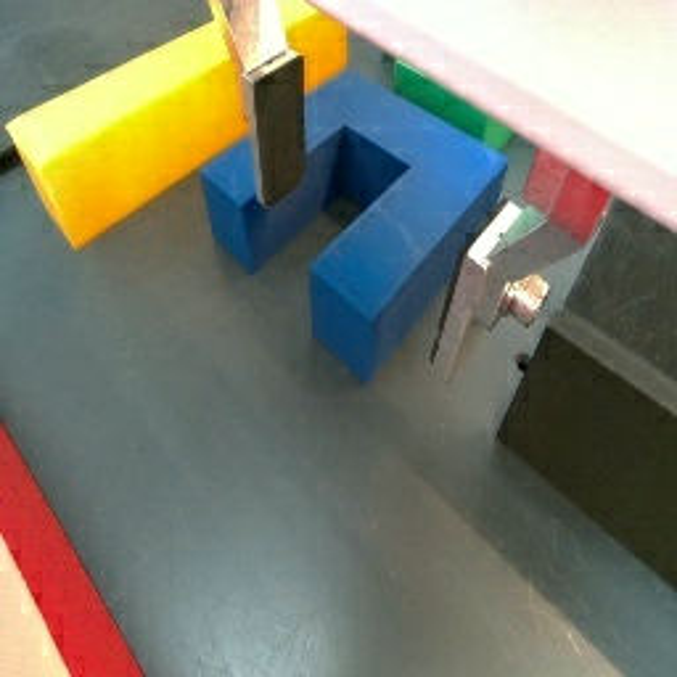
Q1. Determine whether the surface at (416, 503) is located at a distance greater than 20 cm from the camera. Answer yes or no.
A1. No.

Q2. what's the real distance the surface at (416, 503) to the surface at (289, 456)
(in cm)
A2. Roughly 4.6 cm.

Q3. From where this photo was taken, how far away is the surface at (210, 78), in cm?
A3. Roughly 21.8 cm.

Q4. Along the viewing direction, how far away is the surface at (255, 228), in cm?
A4. Roughly 18.4 cm.

Q5. Does the surface at (437, 149) or the surface at (408, 297) sit farther from the camera?
A5. The surface at (437, 149).

Q6. How far does the surface at (255, 228) sit from the surface at (408, 297), in cm?
A6. Roughly 7.2 cm.

